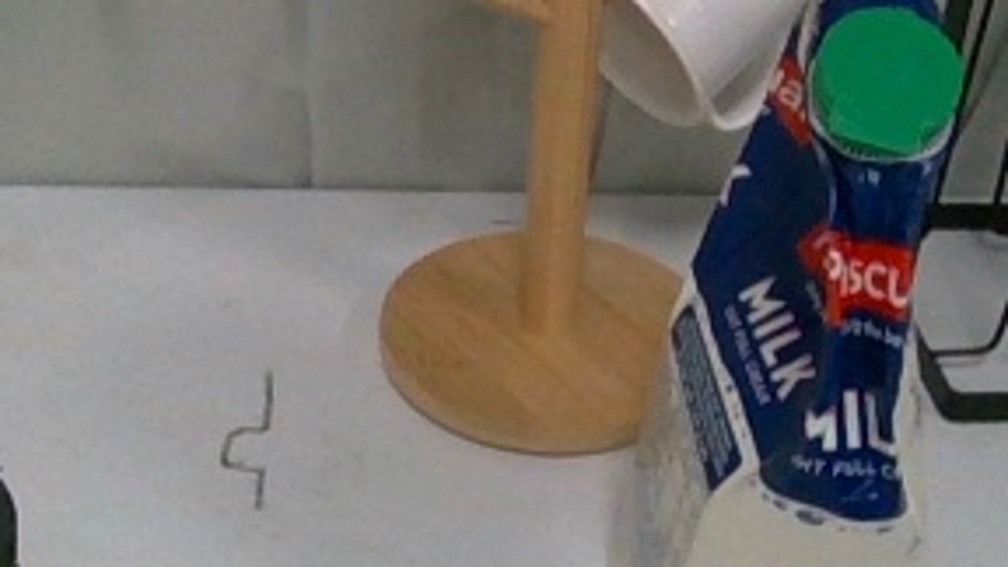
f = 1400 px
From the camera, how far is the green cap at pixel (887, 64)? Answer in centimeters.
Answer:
29.1 centimeters
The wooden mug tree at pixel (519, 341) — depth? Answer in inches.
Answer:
20.2 inches
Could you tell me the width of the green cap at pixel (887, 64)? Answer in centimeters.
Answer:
3.0 centimeters
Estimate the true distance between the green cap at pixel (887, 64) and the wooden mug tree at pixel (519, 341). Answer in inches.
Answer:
9.7 inches
